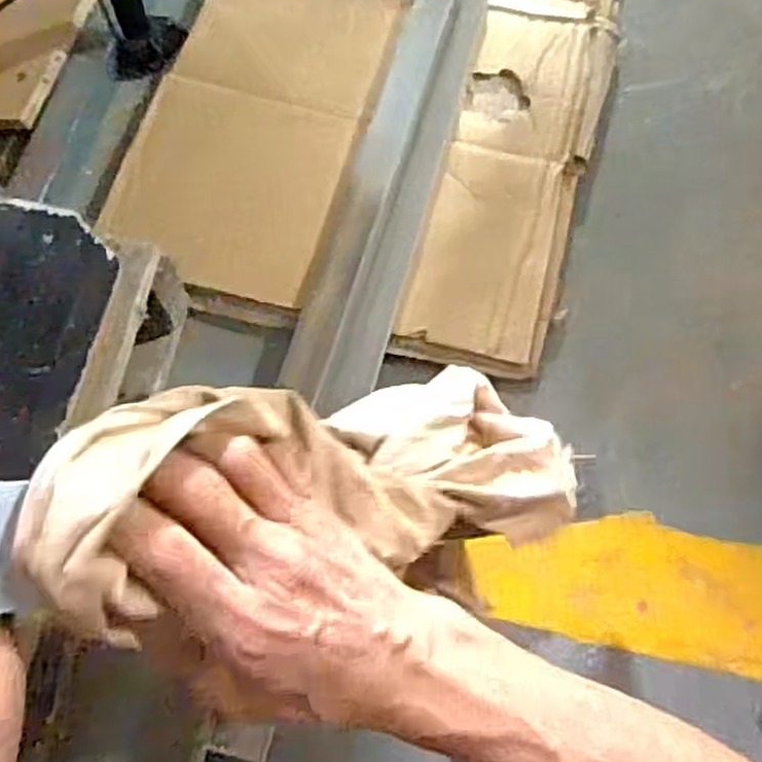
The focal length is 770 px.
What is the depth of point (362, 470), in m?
0.342
